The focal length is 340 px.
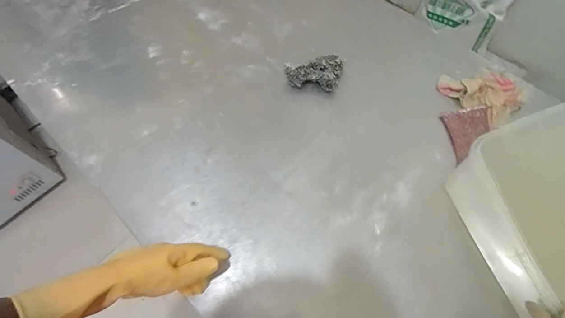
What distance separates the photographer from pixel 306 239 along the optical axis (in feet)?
1.917

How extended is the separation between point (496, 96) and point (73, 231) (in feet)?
5.655

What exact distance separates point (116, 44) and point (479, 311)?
2.952ft

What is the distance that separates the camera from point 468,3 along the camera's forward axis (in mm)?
1227

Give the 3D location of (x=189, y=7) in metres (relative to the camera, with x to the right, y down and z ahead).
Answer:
(-0.232, -0.378, 0.835)

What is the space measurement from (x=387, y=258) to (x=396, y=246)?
0.083ft

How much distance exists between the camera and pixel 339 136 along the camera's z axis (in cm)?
68.7

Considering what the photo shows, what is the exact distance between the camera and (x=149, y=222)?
599mm

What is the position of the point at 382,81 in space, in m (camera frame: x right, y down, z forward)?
(0.220, -0.169, 0.738)

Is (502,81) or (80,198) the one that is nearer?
(502,81)

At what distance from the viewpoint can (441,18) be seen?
133.9cm

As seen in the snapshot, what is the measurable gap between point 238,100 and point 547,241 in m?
0.673

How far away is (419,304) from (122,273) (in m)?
0.443

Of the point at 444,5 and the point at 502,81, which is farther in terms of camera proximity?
the point at 444,5

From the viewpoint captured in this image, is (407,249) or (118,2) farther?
(118,2)

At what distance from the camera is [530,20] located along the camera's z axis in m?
1.384

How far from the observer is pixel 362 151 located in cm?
66.9

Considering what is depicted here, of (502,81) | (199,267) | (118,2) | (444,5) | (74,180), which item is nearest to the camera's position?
(199,267)

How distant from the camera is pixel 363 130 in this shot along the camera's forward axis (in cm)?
69.4

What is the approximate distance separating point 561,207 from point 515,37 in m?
1.115

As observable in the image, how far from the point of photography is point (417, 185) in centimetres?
62.2

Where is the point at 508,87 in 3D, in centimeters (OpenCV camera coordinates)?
(43.9, -13.8, 65.0)

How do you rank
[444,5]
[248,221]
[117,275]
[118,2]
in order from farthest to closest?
[444,5]
[118,2]
[248,221]
[117,275]
